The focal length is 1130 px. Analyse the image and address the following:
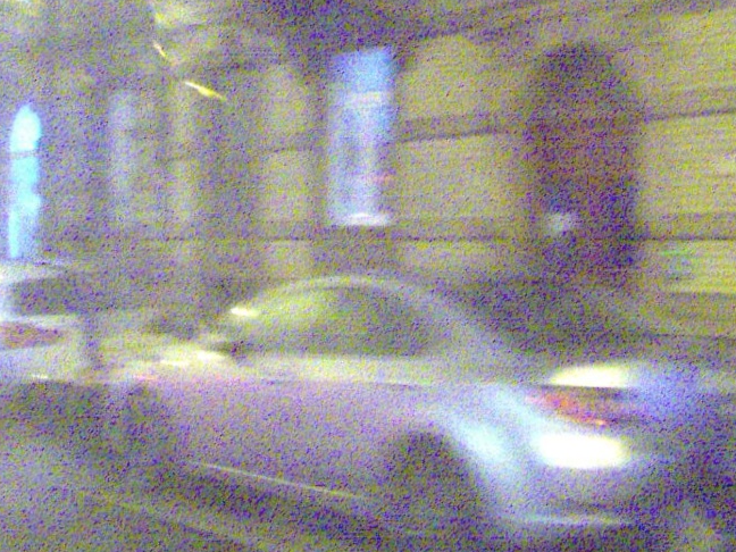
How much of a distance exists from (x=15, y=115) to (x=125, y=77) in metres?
4.02

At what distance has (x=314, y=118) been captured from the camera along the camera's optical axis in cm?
1366

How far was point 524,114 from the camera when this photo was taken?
11.3 meters

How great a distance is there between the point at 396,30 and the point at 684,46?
3.61 m

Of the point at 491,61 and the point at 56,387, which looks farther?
the point at 491,61

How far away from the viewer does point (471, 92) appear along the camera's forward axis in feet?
38.4

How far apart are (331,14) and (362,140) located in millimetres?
1555

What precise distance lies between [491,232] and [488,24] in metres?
2.05

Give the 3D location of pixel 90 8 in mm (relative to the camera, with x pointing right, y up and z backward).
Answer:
(-4120, 3933, -17677)

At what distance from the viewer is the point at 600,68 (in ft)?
35.5

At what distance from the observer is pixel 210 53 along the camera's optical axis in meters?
15.2

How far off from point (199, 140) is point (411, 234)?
4.42m

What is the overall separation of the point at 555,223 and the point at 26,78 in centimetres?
1051

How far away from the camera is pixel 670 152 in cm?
986

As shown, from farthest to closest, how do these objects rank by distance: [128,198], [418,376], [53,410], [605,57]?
[128,198] > [605,57] > [53,410] > [418,376]

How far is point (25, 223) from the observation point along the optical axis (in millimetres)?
20401

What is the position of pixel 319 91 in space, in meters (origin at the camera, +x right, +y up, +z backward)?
(-0.54, 2.14, -13.60)

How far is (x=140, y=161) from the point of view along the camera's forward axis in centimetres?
1667

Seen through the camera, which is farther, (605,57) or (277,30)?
(277,30)

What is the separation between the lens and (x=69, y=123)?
18.2 meters

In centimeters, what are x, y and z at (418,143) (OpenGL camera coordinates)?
(57, 140, -1233)

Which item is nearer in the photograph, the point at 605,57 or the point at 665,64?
the point at 665,64

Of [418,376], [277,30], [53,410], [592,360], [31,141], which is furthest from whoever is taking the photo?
[31,141]
